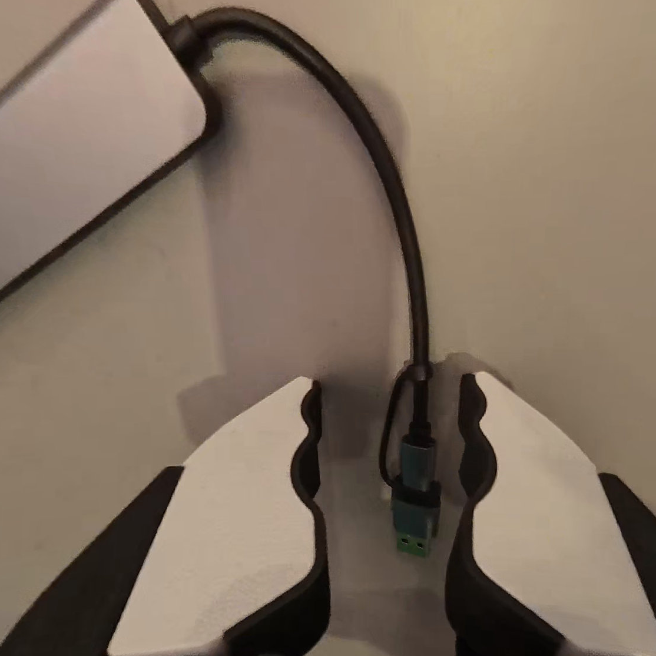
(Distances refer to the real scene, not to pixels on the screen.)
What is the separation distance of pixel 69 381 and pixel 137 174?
0.072 m

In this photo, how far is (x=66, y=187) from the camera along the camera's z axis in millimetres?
124

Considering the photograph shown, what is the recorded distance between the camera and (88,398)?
0.516 ft

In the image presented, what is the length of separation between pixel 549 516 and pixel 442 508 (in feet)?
0.314

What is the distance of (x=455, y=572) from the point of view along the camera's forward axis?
70mm

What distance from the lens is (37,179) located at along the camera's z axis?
0.410ft

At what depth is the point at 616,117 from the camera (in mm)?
110

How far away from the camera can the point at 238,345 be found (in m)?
0.144

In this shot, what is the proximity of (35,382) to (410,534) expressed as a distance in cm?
12.9

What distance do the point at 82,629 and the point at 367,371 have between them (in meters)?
0.096

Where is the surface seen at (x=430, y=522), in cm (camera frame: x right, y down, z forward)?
(3.6, 6.8, 15.2)

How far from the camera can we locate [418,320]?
0.129 meters

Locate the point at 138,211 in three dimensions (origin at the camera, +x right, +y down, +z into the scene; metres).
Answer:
(-0.045, -0.026, 0.133)

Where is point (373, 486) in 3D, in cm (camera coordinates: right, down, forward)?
(1.6, 5.7, 16.1)

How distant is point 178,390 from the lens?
153mm

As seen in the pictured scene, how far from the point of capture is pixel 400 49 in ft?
0.367
